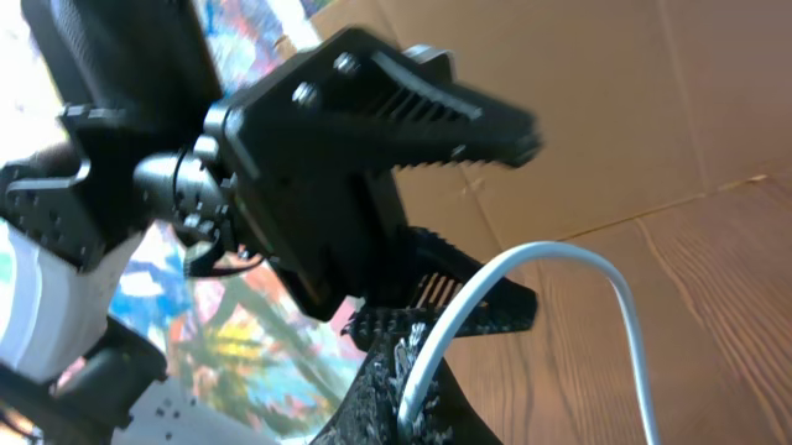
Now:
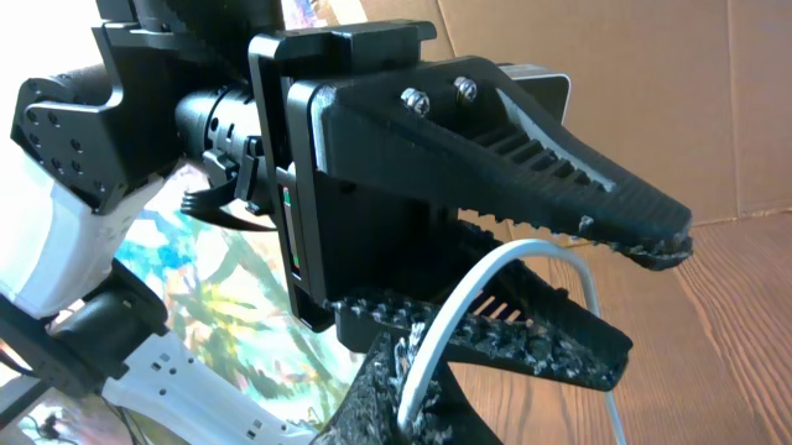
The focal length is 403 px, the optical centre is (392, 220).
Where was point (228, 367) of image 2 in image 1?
[239, 409]
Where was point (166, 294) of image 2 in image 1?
[169, 343]
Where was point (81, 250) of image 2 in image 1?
[75, 308]
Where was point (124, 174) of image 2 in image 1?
[100, 234]
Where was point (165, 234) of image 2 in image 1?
[160, 283]
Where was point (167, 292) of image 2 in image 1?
[170, 341]
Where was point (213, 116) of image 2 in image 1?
[177, 175]
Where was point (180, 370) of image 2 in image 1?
[183, 412]
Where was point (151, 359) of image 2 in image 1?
[154, 406]
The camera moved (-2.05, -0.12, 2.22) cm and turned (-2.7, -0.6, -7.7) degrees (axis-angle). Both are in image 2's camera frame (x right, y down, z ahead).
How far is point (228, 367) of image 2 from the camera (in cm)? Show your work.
Match in image 1: (239, 409)
Lens distortion: small
With the camera's turn undone = (239, 409) rotated by (2.7, 0.6, 7.7) degrees = (225, 364)
Parallax in x = 225 - 228 = -3 px, too small to triangulate
Depth ~ 134.5 cm
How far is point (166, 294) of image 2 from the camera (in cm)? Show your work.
Match in image 1: (169, 343)
Lens distortion: small
With the camera's turn undone = (169, 343) rotated by (2.7, 0.6, 7.7) degrees = (164, 292)
Parallax in x = 164 - 166 = -2 px, too small to triangulate
Depth ~ 124.5 cm
